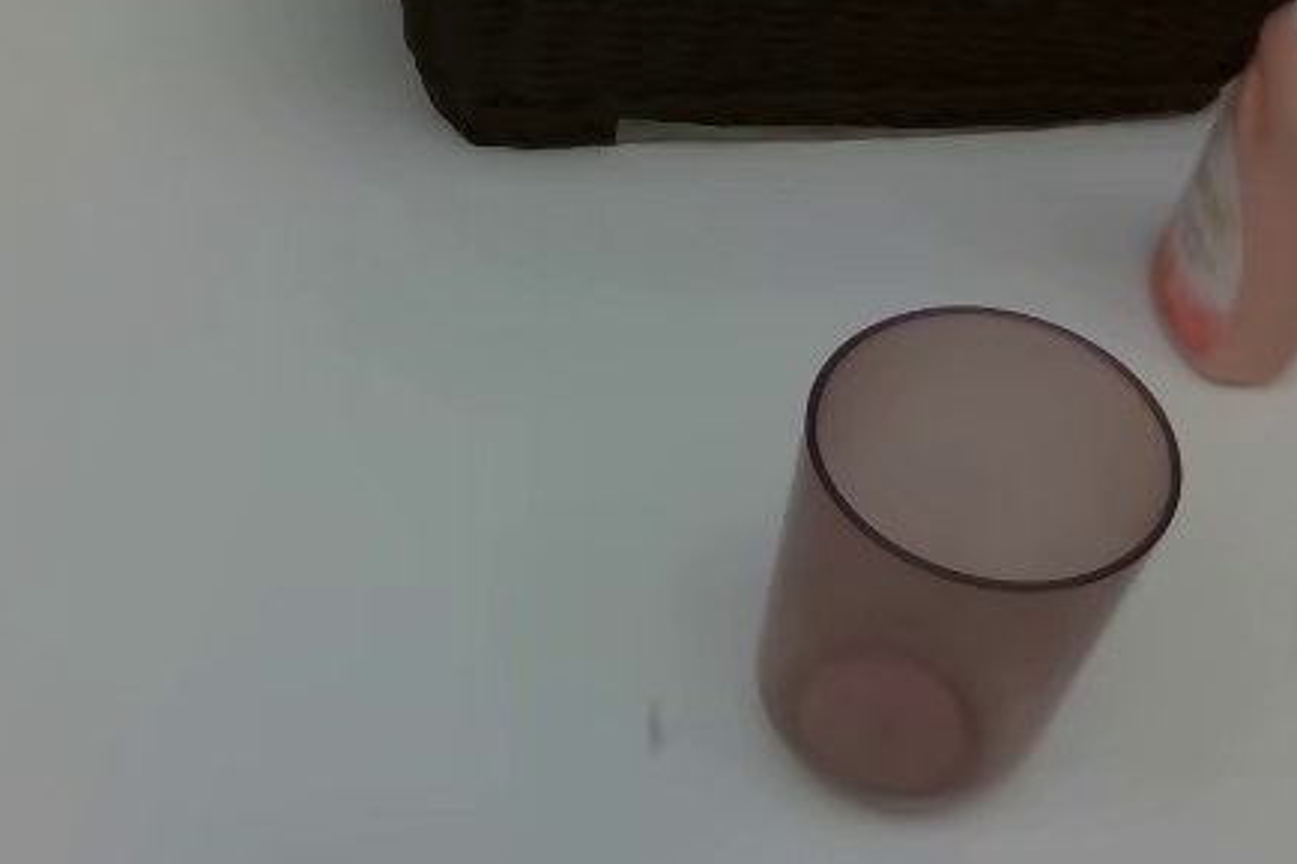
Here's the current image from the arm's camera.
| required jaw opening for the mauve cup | 6.5 cm |
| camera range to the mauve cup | 37.7 cm |
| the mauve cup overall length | 10.5 cm |
